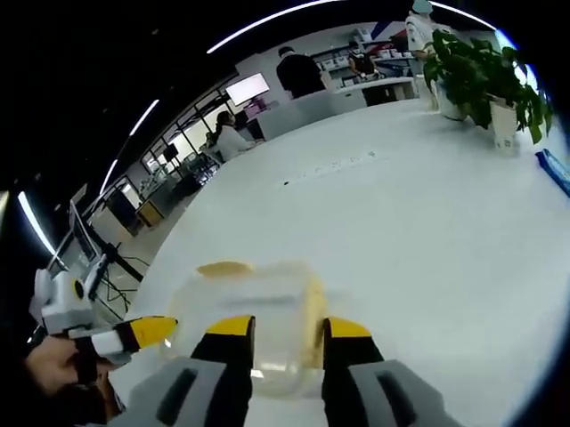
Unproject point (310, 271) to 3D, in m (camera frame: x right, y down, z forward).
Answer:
(0.026, 0.050, 0.205)

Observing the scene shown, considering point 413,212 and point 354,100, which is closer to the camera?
point 413,212

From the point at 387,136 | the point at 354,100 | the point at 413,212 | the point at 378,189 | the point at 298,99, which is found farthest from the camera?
the point at 354,100

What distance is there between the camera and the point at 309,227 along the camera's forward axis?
258 millimetres

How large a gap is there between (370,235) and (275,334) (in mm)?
148

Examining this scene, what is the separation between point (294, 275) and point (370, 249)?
88 millimetres

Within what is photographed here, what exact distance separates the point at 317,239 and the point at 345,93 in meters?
2.400

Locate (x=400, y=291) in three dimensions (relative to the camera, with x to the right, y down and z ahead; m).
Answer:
(0.104, 0.059, 0.143)

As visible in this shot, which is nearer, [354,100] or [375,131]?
[375,131]

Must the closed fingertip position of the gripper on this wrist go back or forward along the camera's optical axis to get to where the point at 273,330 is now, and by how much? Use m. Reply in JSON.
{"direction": "forward", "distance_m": 0.030}

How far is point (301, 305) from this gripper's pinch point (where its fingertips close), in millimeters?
42

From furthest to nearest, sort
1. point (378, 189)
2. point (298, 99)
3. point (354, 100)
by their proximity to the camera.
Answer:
point (354, 100) → point (298, 99) → point (378, 189)

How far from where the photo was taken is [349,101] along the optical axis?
1.878 m

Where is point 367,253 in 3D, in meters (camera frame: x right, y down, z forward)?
(0.087, 0.028, 0.190)

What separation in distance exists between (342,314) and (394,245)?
0.091 metres

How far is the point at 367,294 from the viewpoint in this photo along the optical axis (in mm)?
158

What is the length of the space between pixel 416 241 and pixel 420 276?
42mm

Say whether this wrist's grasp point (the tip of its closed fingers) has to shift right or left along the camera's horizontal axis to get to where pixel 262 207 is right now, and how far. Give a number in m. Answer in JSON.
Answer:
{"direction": "left", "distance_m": 0.058}

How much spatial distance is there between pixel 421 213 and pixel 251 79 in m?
2.910

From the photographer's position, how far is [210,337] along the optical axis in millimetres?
74

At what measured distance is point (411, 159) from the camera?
260 millimetres

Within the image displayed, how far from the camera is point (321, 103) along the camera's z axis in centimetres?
78.4

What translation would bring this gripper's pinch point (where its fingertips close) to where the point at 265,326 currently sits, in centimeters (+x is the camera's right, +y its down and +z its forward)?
(-3.2, 4.1, 3.7)

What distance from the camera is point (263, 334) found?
15.9 cm

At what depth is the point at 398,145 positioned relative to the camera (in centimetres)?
30.6

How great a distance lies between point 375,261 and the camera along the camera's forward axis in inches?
6.98

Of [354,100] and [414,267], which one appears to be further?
[354,100]
